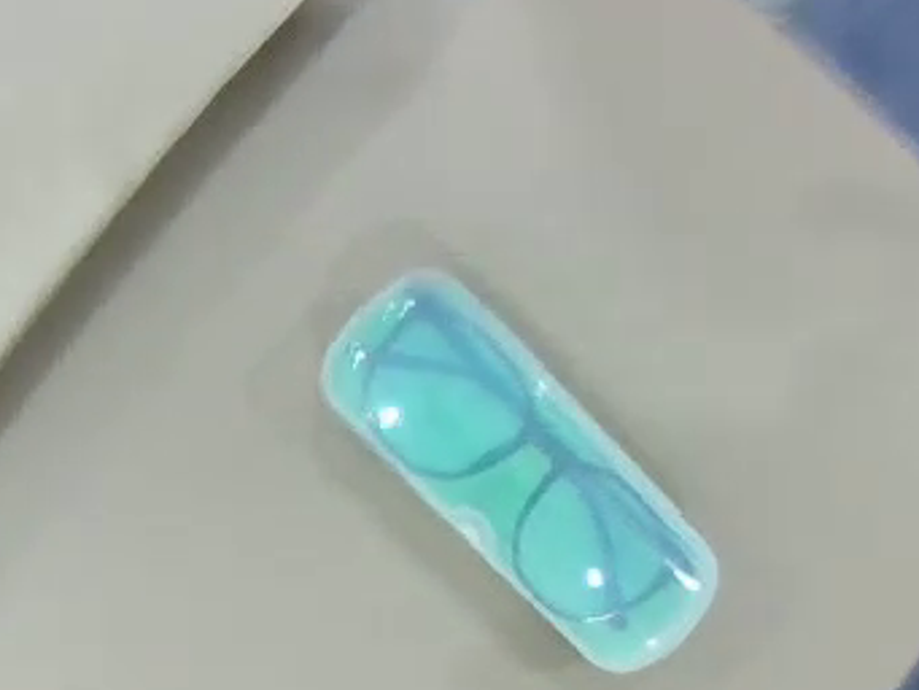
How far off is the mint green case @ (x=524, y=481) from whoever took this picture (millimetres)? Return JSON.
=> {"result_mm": 329}
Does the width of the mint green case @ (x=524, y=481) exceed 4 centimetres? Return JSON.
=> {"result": true}
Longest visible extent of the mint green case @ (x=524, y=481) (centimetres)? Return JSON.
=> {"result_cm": 16.1}
